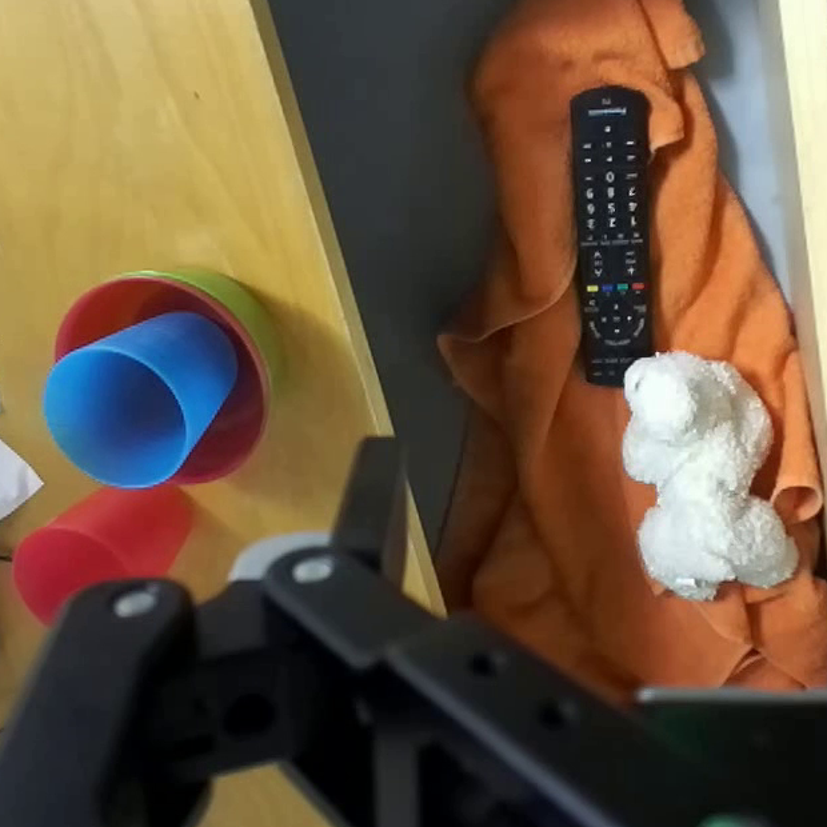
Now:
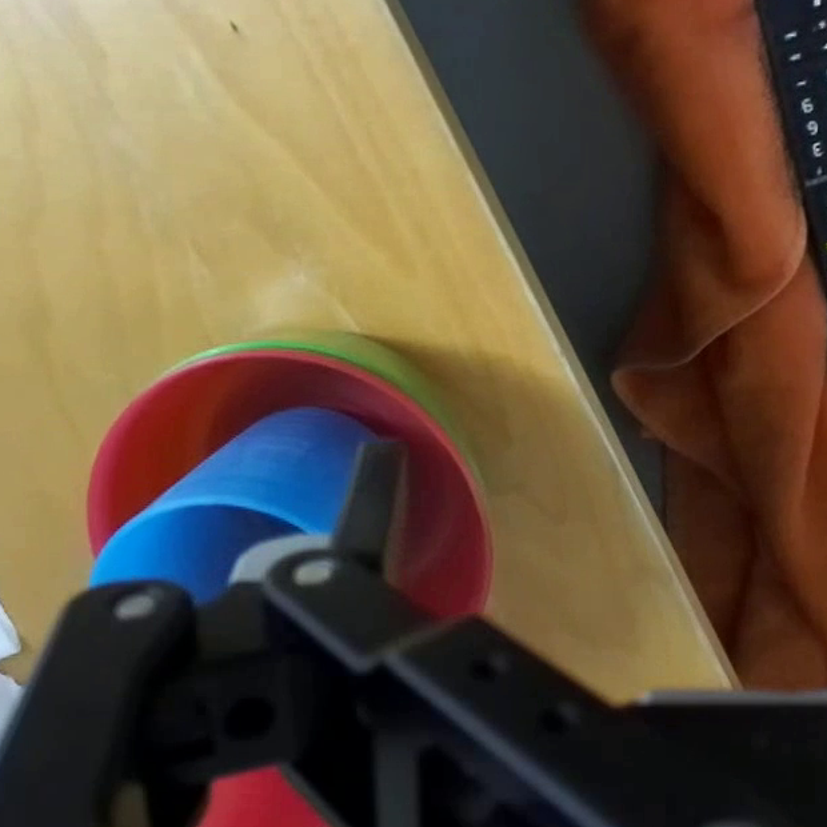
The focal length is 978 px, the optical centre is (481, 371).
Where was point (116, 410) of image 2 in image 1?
[86, 286]
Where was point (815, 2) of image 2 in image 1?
[606, 128]
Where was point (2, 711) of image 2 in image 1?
out of view
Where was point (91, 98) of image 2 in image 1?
[109, 109]
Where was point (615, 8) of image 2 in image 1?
[483, 96]
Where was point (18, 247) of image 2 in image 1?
[49, 179]
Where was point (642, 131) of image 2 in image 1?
[492, 178]
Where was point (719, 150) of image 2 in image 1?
[526, 208]
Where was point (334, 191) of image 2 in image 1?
[234, 196]
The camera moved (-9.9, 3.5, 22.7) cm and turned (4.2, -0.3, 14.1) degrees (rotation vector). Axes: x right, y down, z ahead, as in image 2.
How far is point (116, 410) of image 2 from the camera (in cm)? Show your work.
Same point in image 1: (86, 286)
Lens distortion: small
With the camera's turn undone = (86, 286) rotated by (-4.2, 0.3, -14.1) degrees = (92, 455)
Shift in y = 455 − 410 = 45 px
Pixels from centre = 455 − 371 = 84 px
Depth = (focal length × move down − pixels from centre × move ahead) / shift = (978 × 3.5 − 84 × 22.7) / 45 = (3423 − 1906.8) / 45 = 1516.2 / 45 = 33.7 cm
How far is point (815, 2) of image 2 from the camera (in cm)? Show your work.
Same point in image 1: (606, 128)
Lens distortion: small
With the camera's turn undone = (606, 128) rotated by (-4.2, 0.3, -14.1) degrees = (556, 179)
Shift in x = 556 − 815 = -259 px
Pixels from centre = 556 − 481 = 75 px
Depth = (focal length × move right − pixels from centre × move ahead) / shift = (978 × (-9.9) − 75 × 22.7) / (-259) = (-9682.2 − 1702.5) / (-259) = -11384.7 / (-259) = 44.0 cm
